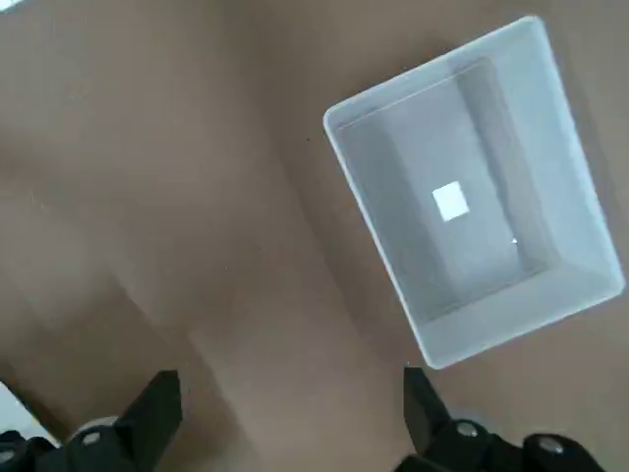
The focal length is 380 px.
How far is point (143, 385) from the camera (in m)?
0.55
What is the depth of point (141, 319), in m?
0.53
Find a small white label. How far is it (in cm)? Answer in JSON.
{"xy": [450, 201], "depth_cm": 50.4}
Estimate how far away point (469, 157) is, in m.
0.49
